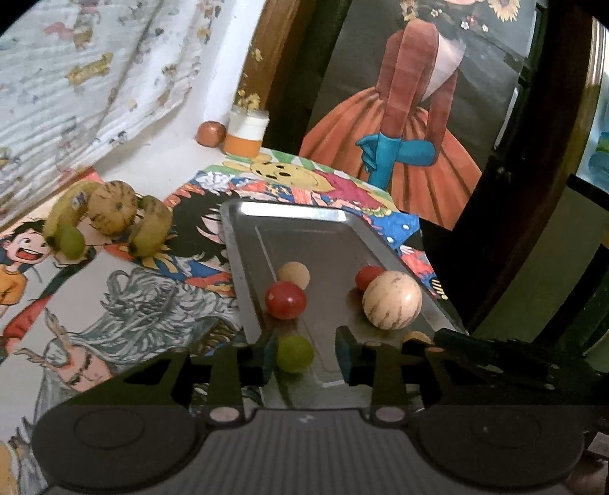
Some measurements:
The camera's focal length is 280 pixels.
- Between the green fruit located at (295,353) and the metal tray located at (243,266), what's closest to the camera?
- the green fruit
- Between the spot at (115,67) and the spot at (212,50), what's closest to the camera?
- the spot at (115,67)
- Between the bananas located at (149,232) and the spot at (396,379), what's closest to the camera?
- the spot at (396,379)
